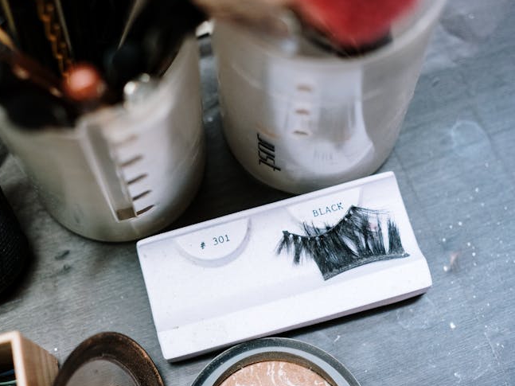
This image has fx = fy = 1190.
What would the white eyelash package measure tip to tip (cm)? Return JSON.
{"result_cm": 10.9}

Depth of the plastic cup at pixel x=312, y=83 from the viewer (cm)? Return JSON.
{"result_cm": 40.9}

